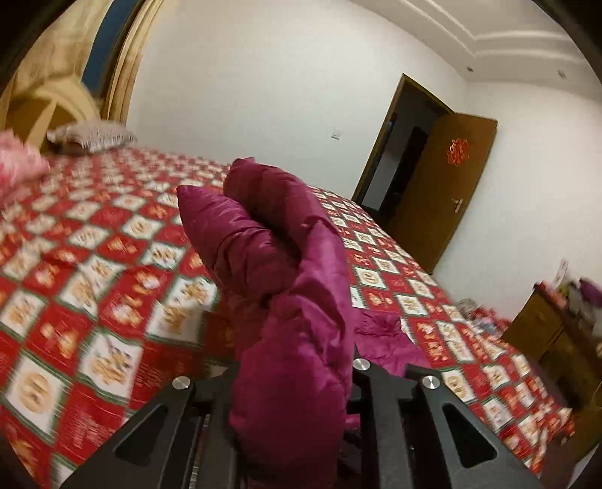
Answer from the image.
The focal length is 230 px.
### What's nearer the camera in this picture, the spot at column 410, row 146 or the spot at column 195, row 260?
The spot at column 195, row 260 sits closer.

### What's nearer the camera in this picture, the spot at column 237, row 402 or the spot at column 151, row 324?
The spot at column 237, row 402, I think.

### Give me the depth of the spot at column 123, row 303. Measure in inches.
It's about 10.2 inches away.

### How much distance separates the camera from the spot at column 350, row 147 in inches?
Roughly 87.7 inches.

